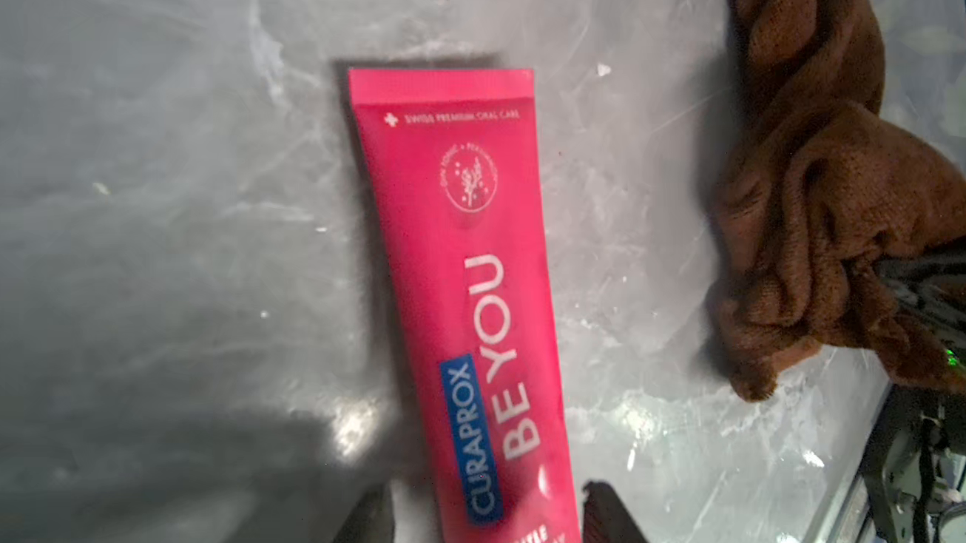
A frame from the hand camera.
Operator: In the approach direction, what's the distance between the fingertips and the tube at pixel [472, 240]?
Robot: 27 mm.
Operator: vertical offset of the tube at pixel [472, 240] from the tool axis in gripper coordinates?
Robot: 40 mm up.
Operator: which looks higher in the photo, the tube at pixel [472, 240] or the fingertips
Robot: The tube at pixel [472, 240].
